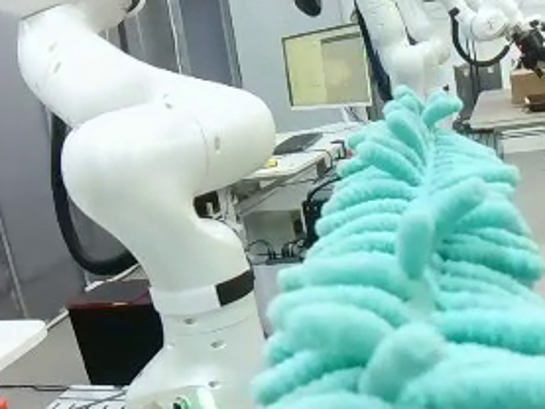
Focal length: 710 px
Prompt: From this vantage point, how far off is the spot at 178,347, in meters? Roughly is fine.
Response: 0.77 meters

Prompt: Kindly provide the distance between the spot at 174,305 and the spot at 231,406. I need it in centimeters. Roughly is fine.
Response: 13 centimeters

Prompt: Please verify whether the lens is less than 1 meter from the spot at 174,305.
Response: yep

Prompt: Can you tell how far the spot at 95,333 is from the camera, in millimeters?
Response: 2346 millimeters

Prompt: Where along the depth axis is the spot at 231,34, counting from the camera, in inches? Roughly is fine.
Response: 258 inches

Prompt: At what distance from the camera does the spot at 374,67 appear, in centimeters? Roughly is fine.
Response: 220 centimeters

